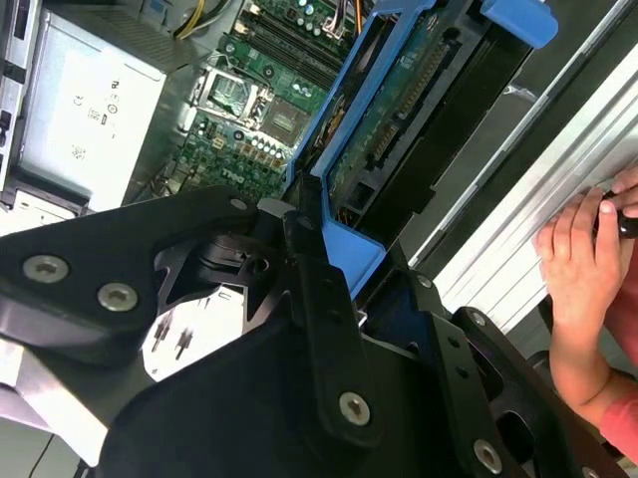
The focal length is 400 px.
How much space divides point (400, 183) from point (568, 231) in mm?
457

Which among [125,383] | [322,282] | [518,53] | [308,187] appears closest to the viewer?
[125,383]

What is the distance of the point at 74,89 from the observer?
271 mm

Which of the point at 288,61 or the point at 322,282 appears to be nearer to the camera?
the point at 322,282

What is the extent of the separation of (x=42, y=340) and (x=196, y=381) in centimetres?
2.5

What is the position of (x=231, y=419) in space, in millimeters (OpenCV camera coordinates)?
(-13, 28, 61)

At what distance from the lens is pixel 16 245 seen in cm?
6.5

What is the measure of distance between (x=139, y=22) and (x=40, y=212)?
185 millimetres

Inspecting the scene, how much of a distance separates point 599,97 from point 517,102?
208 millimetres

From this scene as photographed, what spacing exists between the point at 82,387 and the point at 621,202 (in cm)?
55.8

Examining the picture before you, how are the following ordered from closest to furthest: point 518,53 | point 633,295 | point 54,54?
point 518,53 → point 54,54 → point 633,295

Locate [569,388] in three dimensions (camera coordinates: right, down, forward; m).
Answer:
(0.402, 0.242, 0.623)

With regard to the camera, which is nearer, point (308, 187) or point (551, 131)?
point (308, 187)

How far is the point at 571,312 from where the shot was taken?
533 millimetres

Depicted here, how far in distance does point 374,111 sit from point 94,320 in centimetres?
10.9

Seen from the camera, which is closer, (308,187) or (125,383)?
(125,383)

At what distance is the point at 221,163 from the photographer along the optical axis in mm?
447

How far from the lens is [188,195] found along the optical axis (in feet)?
0.329

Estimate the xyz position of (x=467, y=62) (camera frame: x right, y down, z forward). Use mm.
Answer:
(43, -50, 113)

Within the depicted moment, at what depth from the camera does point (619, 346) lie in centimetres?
71.0

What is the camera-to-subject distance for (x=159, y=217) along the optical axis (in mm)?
88

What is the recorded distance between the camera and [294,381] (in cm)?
6.9

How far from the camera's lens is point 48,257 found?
0.066 meters
